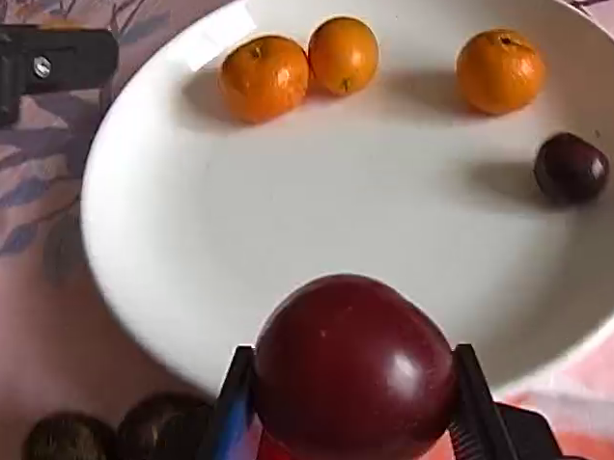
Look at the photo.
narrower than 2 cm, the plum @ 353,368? Nope.
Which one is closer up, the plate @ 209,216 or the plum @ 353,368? The plum.
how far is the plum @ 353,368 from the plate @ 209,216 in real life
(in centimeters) About 17.8 cm.
